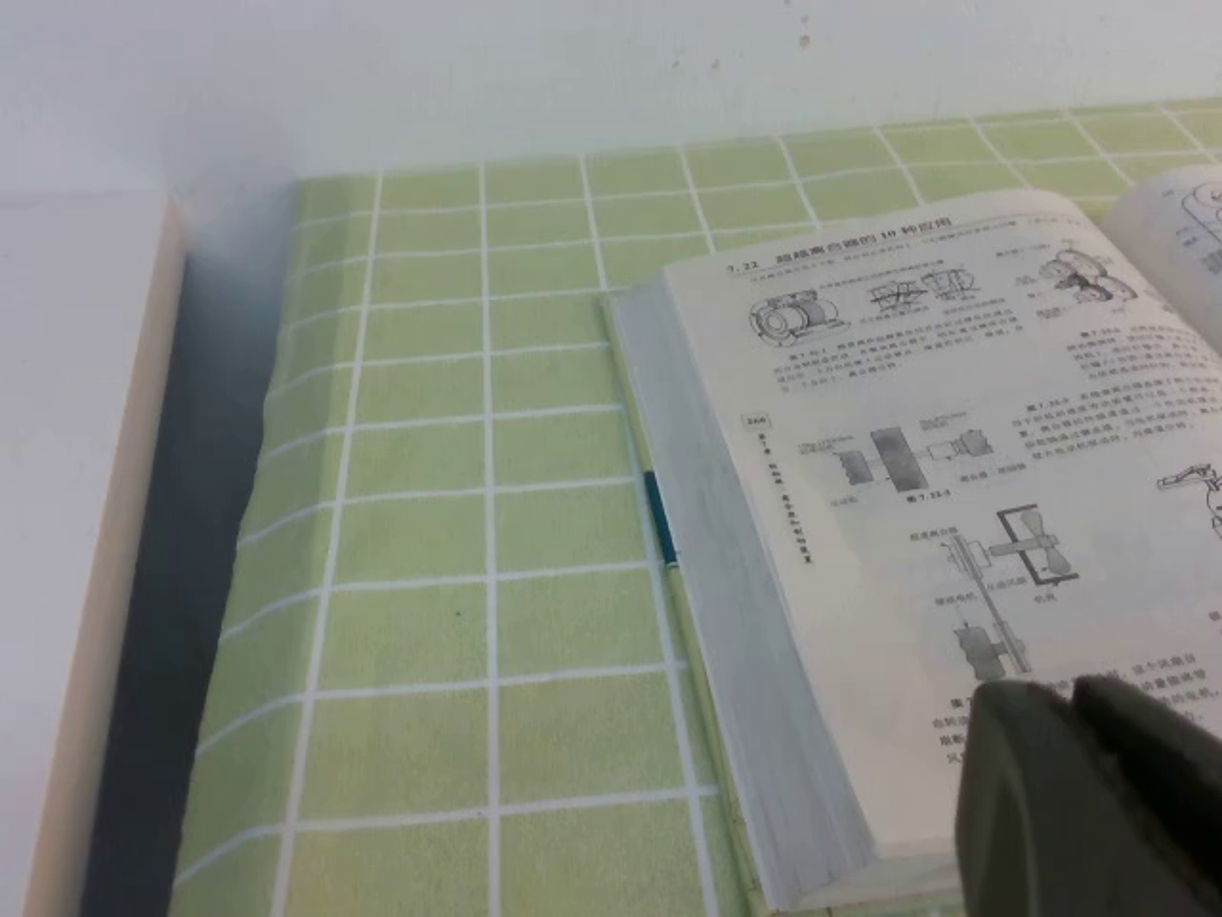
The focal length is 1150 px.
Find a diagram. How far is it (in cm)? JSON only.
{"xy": [787, 319], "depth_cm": 42.3}
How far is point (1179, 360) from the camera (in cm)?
37.3
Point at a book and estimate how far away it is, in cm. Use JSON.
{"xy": [927, 428], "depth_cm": 36.3}
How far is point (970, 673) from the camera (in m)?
0.287
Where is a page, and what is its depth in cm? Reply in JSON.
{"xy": [1165, 224], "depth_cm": 44.5}
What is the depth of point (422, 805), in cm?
29.1
